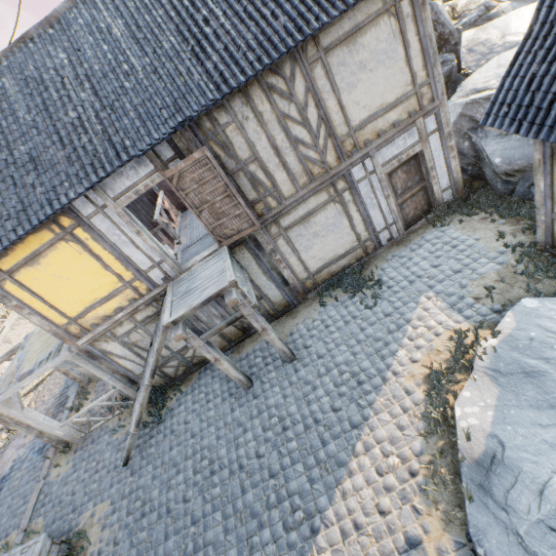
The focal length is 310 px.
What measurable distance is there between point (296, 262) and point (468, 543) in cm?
669

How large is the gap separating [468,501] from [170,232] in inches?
374

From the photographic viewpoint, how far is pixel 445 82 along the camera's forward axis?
10113mm

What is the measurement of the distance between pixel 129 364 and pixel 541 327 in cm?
1009

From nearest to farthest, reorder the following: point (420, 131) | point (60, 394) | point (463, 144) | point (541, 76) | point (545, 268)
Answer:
1. point (541, 76)
2. point (545, 268)
3. point (420, 131)
4. point (463, 144)
5. point (60, 394)

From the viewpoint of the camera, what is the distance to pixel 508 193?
830cm

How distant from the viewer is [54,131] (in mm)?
6782

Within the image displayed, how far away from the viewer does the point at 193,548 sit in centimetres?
627

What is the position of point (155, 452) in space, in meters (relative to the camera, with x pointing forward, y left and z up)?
(8.61, 3.34, -4.77)

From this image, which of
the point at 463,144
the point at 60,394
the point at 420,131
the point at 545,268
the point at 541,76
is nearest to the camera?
the point at 541,76

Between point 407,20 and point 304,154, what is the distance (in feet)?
11.2

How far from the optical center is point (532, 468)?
420cm

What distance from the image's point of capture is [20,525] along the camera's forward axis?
30.4 ft

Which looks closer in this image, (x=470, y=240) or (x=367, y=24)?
(x=367, y=24)

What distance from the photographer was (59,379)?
48.8ft

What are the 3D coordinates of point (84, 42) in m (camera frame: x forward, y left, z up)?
(7.12, 4.30, 5.24)

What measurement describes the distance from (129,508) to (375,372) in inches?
271

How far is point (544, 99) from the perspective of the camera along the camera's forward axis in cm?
475

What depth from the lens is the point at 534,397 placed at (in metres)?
4.77

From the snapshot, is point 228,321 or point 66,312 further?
point 66,312

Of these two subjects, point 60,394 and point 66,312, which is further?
point 60,394

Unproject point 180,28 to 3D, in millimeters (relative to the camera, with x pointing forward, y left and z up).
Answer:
(6547, 1994, 5144)

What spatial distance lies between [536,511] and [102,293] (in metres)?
9.24
